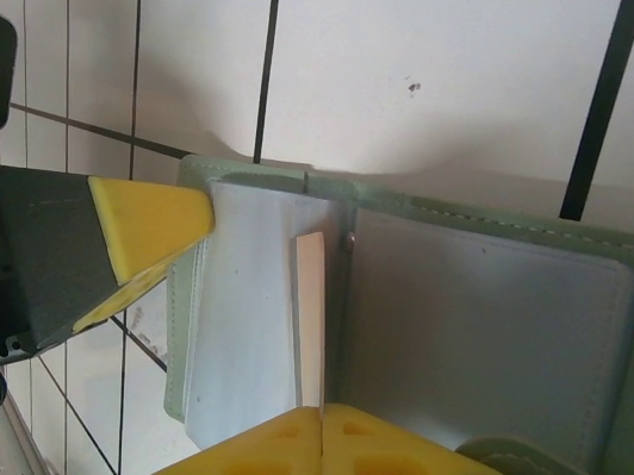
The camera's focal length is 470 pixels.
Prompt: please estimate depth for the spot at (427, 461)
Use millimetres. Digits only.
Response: 67

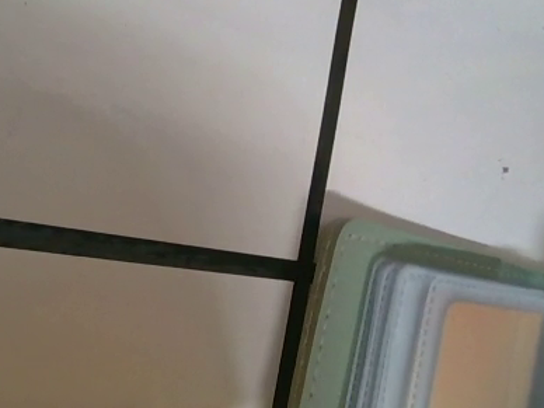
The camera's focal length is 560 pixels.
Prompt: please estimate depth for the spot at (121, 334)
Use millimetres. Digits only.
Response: 85

